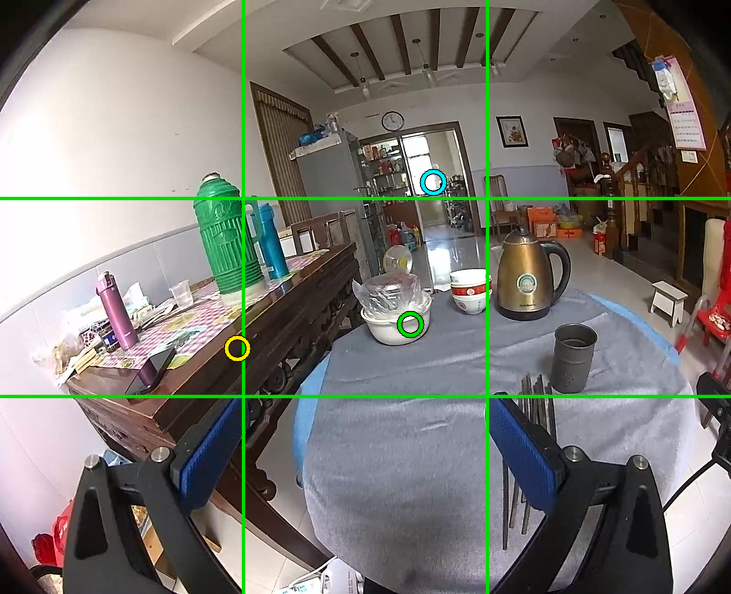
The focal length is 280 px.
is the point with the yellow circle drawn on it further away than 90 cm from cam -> Nope.
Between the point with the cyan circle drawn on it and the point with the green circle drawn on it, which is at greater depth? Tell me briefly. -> I think the point with the cyan circle drawn on it.
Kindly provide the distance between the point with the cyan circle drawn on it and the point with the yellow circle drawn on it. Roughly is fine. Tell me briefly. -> I'd say 494 cm.
